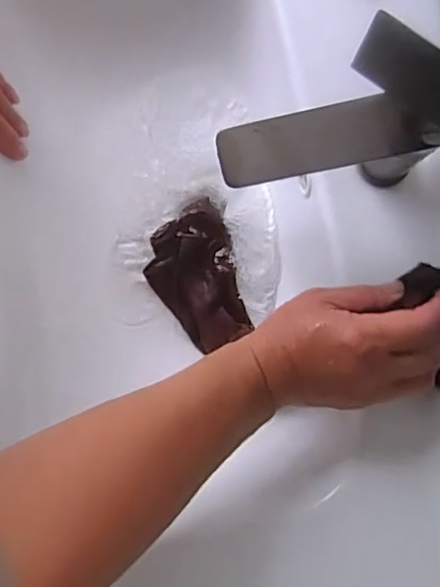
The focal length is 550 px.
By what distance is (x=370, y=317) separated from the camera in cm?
41.9

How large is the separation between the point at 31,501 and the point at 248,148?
0.257m

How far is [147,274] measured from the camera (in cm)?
58.2

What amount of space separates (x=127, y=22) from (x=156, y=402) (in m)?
0.420

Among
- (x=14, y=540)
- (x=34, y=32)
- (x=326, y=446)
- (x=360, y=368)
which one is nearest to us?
(x=14, y=540)

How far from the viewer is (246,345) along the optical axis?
0.425 meters

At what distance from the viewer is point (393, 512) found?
512mm

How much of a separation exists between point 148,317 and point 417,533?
0.298 m

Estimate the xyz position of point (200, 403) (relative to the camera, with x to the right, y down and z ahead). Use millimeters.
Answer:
(-14, 71, 380)

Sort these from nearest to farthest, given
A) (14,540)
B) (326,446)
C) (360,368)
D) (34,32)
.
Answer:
(14,540), (360,368), (326,446), (34,32)

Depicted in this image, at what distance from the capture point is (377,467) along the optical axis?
52.7 centimetres

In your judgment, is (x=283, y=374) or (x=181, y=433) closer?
(x=181, y=433)

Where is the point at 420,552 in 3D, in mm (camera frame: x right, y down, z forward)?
(158, 203, 496)

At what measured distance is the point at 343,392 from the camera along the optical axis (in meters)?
0.422

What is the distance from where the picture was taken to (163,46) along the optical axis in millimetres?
579

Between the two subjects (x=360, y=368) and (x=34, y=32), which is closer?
(x=360, y=368)

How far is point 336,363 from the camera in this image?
41.1 centimetres

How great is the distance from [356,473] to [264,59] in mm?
412

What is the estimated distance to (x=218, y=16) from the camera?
563mm

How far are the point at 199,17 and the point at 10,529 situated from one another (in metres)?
0.504

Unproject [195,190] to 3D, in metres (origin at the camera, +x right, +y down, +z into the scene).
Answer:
(-0.027, -0.113, 0.599)

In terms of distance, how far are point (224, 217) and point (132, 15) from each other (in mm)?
246

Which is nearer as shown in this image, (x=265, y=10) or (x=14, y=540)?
(x=14, y=540)
